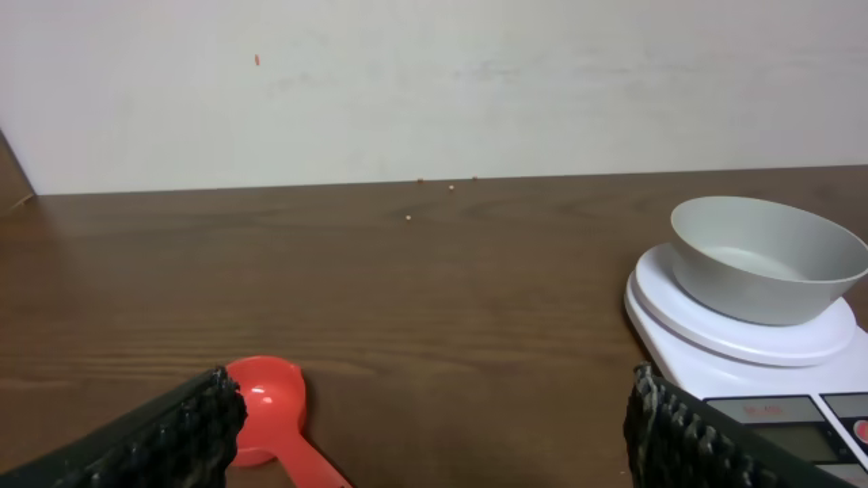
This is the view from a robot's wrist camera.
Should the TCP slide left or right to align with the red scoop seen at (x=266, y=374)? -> left
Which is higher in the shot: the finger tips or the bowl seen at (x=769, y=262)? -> the bowl seen at (x=769, y=262)
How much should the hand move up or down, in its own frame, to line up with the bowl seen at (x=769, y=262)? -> 93 mm down
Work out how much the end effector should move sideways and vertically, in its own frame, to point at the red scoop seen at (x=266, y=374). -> 111 mm left, then 129 mm down
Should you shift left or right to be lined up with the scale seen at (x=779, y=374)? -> right
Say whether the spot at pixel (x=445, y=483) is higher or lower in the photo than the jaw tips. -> lower
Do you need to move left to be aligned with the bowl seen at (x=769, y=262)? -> no
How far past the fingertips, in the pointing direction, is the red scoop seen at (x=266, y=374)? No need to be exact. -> 148 mm
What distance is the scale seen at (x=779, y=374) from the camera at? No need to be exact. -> 276 mm
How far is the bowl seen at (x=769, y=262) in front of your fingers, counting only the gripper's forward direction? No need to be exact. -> 235 mm
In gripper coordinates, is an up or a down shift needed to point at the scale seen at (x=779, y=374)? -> down
